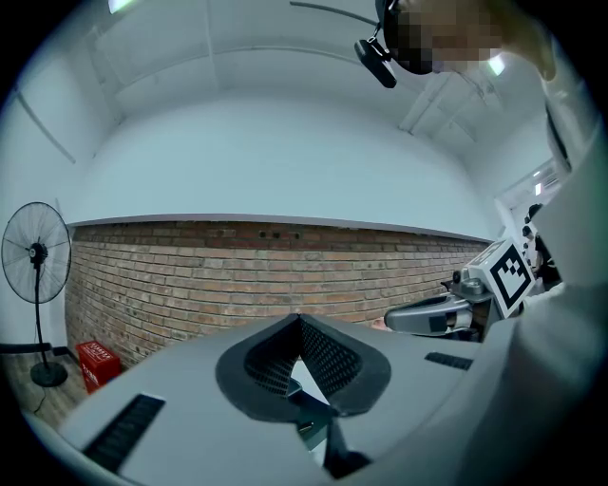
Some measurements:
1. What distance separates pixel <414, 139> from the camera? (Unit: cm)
135.4 cm.
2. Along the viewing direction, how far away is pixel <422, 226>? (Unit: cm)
88.6 cm.
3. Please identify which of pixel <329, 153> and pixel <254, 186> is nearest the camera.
Pixel <254, 186>.
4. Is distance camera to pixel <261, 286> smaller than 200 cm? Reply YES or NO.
YES.
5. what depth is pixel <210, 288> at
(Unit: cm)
68.1 cm.
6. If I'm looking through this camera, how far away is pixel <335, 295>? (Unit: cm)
78.2 cm.
